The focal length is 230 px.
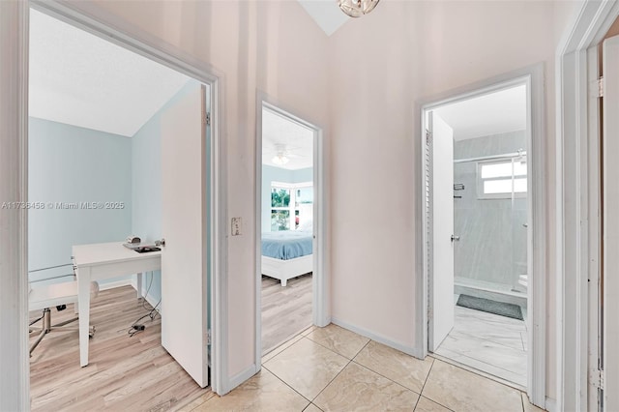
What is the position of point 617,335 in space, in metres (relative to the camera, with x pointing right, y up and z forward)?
(1.35, -0.57, 1.02)

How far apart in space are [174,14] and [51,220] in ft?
11.4

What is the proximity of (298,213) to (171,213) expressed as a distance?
17.8 feet

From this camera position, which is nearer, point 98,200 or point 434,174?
point 434,174

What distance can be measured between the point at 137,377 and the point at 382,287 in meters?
1.94

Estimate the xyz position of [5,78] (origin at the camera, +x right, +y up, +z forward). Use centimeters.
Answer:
(-109, 46, 83)

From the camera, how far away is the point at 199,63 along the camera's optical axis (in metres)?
1.36

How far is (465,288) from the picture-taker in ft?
10.5

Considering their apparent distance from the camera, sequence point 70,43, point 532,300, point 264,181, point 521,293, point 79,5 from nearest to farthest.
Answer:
1. point 79,5
2. point 532,300
3. point 70,43
4. point 521,293
5. point 264,181

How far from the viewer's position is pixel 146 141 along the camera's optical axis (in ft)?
10.5

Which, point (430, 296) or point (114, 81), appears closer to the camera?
point (430, 296)

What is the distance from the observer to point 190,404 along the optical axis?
1.38 m

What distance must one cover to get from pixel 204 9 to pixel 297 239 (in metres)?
3.07

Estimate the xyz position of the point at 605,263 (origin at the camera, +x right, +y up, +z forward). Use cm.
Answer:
(132, -26, 104)

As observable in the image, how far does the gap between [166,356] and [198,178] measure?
1.49 meters

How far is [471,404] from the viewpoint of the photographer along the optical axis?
4.54 ft

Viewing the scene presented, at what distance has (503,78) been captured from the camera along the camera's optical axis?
1.48 metres

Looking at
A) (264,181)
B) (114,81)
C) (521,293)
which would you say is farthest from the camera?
(264,181)

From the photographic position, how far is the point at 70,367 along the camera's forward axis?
174cm

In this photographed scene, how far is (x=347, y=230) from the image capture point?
2.26 meters

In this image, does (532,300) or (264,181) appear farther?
(264,181)

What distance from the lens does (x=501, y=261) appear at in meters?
3.35

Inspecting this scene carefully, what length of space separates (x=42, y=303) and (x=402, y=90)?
126 inches
